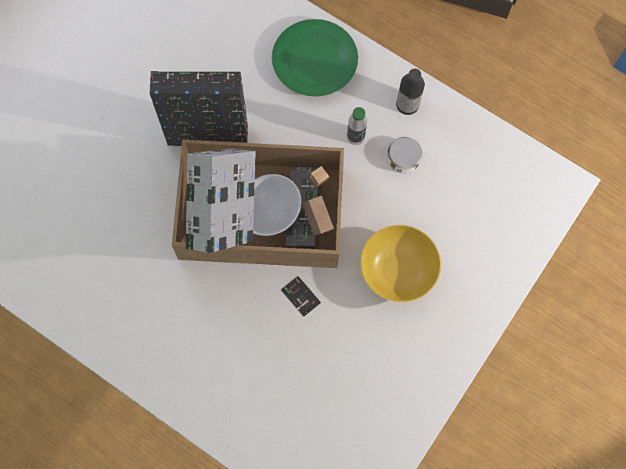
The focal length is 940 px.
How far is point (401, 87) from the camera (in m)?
2.27
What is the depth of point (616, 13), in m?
3.52
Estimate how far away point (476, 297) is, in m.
2.23
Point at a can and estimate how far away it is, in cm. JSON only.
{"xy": [404, 155], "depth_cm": 230.2}
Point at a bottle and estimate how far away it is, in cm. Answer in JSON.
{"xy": [357, 127], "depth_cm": 224.7}
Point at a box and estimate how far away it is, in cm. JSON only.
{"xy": [318, 216], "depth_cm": 214.3}
